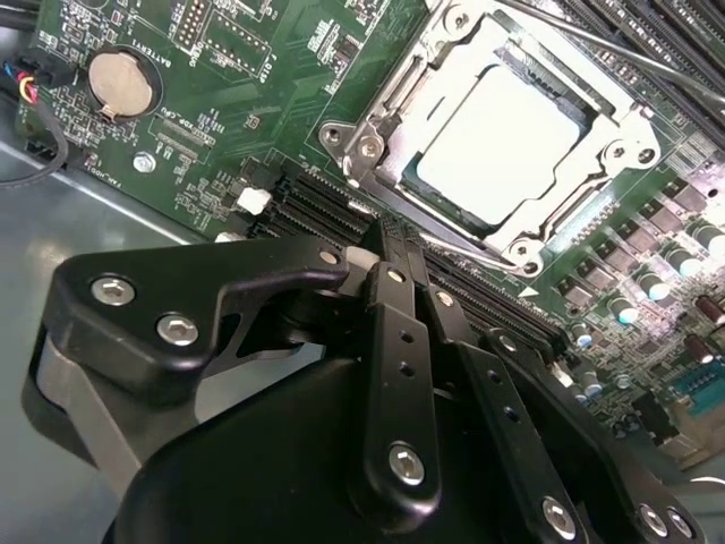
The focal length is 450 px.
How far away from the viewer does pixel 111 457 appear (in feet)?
0.211

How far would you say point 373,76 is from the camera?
0.145 m

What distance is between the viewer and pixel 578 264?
0.179m

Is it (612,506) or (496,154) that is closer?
(612,506)

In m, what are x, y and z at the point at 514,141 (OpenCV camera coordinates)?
(0.050, -0.042, 0.146)

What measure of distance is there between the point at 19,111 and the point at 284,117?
0.305ft

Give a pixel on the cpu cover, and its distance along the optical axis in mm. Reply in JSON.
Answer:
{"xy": [617, 149], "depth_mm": 150}

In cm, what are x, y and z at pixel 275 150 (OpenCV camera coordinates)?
(-3.0, -4.2, 15.9)

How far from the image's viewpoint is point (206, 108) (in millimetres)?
152

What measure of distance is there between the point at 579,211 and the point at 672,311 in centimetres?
6.9

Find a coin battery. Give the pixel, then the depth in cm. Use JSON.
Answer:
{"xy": [119, 83], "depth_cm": 14.2}

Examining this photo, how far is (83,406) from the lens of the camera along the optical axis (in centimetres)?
6.8

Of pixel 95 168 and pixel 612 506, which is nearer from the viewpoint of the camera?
pixel 612 506

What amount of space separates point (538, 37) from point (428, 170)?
51 mm

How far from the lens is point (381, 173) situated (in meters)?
0.156

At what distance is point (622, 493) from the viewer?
0.263 ft

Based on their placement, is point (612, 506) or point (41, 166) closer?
point (612, 506)

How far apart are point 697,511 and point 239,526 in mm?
201

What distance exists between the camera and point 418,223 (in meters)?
0.172
